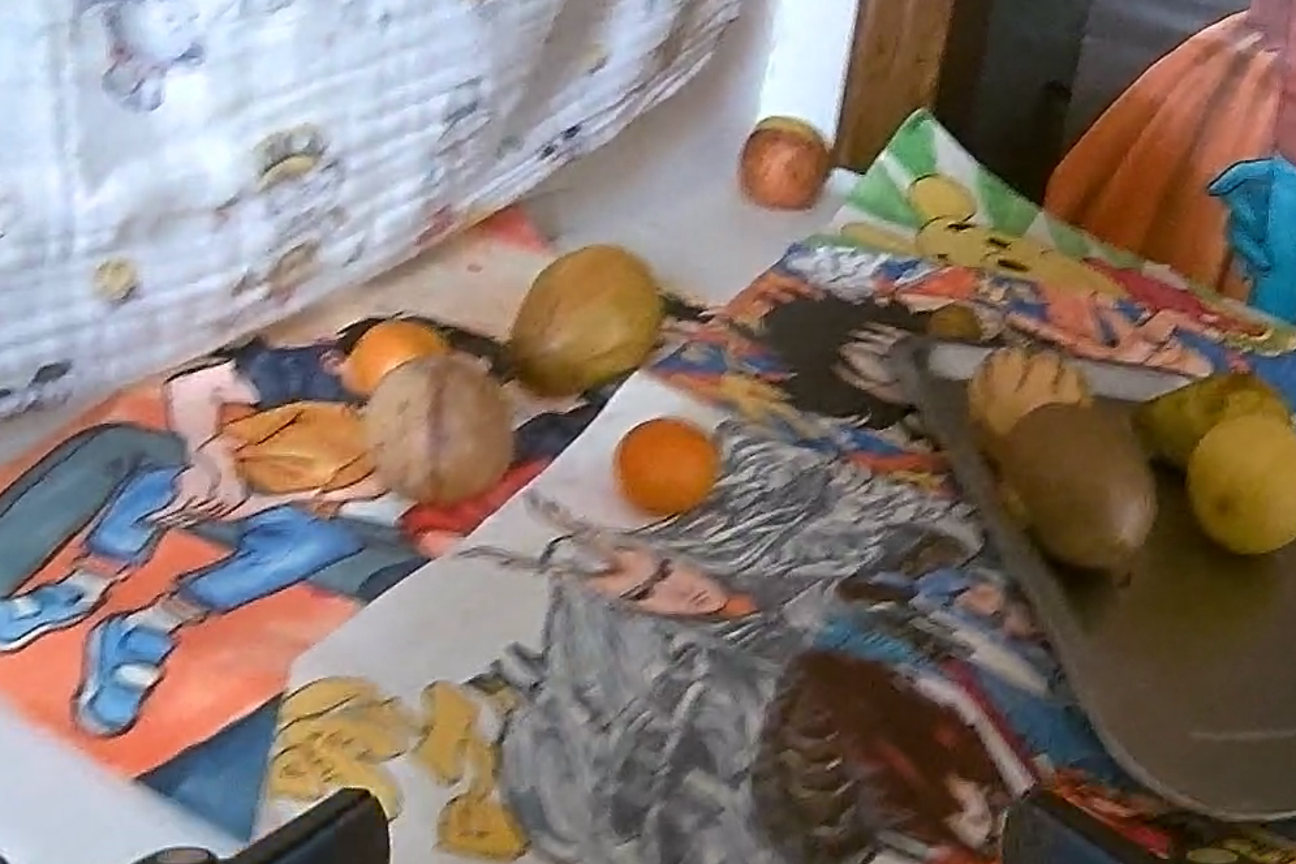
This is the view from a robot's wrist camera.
### Suppose the left side of the image were blacked out. Would the round brown fruit at (438, 421) be hidden?
yes

### Moving the yellow fruit at (1256, 468) the greatest distance sideways to touch a side border, which border, left or right, would it touch?
left

### Starting at the round brown fruit at (438, 421) in the picture, which horizontal direction leads away from the yellow fruit at (1256, 468), left or right?
left

